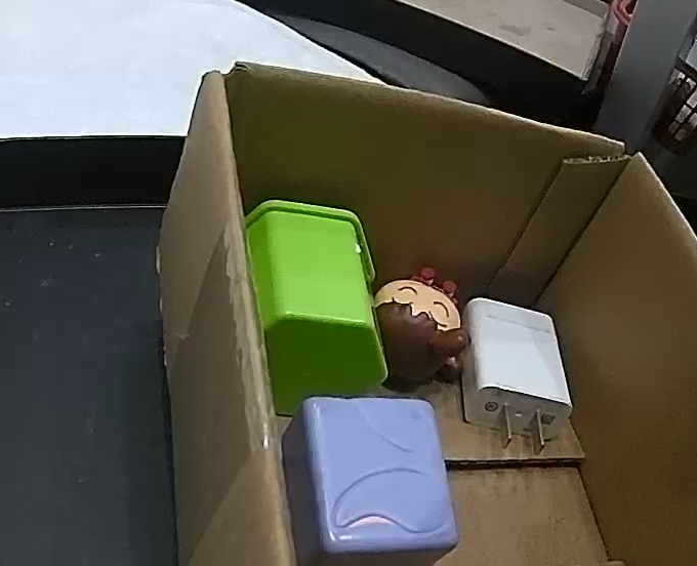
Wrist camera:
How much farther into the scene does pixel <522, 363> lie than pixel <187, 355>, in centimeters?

about 9 centimeters

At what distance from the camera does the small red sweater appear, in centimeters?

can't see any small red sweater

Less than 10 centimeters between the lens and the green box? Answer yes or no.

no

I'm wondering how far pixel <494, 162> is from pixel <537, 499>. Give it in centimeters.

about 12 centimeters

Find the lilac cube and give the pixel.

<370, 490>

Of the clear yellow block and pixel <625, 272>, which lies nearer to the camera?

clear yellow block not visible

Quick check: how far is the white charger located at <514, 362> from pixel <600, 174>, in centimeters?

about 8 centimeters

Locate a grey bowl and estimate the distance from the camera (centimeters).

can't see any grey bowl

